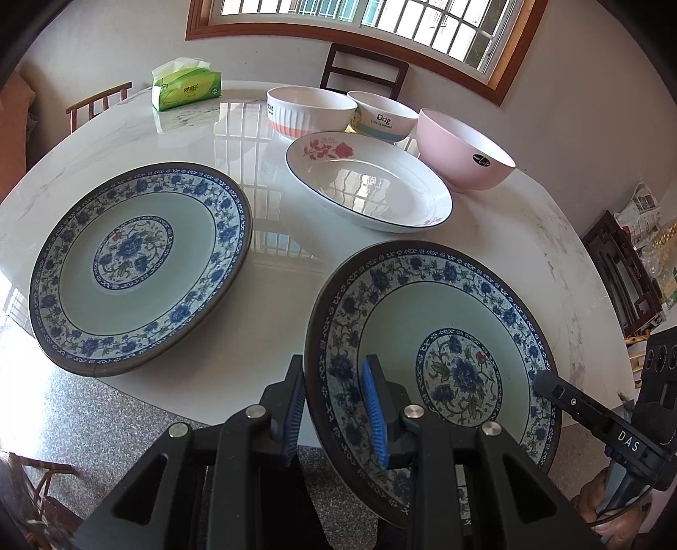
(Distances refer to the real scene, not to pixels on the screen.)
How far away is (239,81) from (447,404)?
2.482 feet

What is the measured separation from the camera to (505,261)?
0.25 m

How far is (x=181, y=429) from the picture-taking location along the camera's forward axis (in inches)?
2.47

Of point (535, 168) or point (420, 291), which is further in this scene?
point (535, 168)

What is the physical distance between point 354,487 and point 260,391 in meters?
0.07

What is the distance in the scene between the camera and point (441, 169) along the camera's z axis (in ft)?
0.91

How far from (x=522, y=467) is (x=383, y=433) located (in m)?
0.05

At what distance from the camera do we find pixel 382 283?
0.512 feet

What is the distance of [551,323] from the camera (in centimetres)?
21.9

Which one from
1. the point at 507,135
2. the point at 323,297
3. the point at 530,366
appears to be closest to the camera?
the point at 323,297

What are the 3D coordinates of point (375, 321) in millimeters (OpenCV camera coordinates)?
(23, 16, 145)

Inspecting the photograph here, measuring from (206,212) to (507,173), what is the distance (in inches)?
13.04

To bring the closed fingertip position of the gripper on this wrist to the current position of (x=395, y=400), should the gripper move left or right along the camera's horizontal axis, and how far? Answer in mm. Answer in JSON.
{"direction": "right", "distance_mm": 22}

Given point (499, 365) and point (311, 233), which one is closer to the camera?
point (499, 365)

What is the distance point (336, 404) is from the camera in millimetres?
107

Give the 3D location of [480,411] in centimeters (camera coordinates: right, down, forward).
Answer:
(9.4, 7.6, 13.6)

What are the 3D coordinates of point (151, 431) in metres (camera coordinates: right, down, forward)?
(-0.097, 0.074, 0.098)

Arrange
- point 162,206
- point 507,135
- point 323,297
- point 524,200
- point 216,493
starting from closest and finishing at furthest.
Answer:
point 216,493 < point 323,297 < point 162,206 < point 524,200 < point 507,135

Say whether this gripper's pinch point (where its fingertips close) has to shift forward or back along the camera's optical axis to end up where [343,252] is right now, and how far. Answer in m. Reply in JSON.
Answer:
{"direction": "forward", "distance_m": 0.066}

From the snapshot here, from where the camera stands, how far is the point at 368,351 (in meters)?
0.14

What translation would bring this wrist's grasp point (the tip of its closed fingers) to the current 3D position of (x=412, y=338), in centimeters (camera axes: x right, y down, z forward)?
(4.7, -0.7, 2.0)

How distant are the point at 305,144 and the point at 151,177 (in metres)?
0.16

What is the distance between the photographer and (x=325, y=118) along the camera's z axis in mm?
240

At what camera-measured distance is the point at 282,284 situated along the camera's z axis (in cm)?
16.8

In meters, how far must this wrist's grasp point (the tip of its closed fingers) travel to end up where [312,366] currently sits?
0.02

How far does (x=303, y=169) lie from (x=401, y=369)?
19.9 centimetres

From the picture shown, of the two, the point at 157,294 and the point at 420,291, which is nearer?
the point at 157,294
